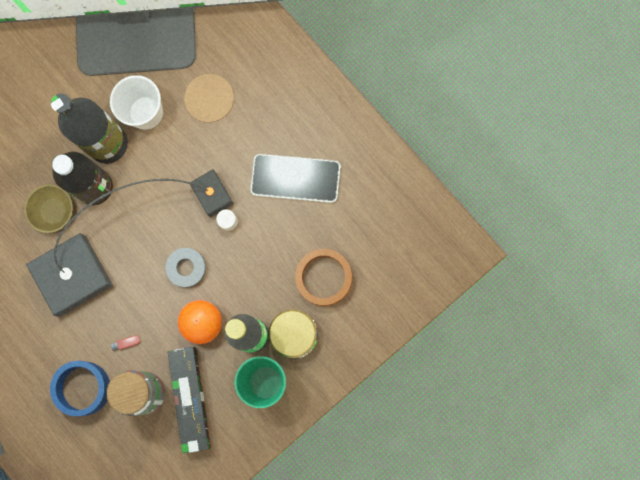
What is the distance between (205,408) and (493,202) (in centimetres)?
114.0

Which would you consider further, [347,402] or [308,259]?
[347,402]

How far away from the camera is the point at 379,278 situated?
2064mm

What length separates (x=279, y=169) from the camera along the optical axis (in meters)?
2.093

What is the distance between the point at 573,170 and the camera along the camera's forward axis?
2.912 meters

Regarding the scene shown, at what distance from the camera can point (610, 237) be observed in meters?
2.885

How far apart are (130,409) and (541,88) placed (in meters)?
1.497

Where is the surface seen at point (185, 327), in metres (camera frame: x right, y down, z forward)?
(-0.232, 0.151, 2.009)

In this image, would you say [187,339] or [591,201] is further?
[591,201]

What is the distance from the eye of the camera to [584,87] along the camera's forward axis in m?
2.938

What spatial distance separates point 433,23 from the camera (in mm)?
2984

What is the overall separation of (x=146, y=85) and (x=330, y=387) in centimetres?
62.6

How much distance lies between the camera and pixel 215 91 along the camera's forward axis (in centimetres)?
212.3

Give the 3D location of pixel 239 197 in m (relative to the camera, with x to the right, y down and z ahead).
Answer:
(-0.145, -0.077, 2.099)

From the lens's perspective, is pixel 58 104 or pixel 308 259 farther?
pixel 308 259

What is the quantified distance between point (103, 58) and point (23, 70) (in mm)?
153

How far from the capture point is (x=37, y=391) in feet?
6.809
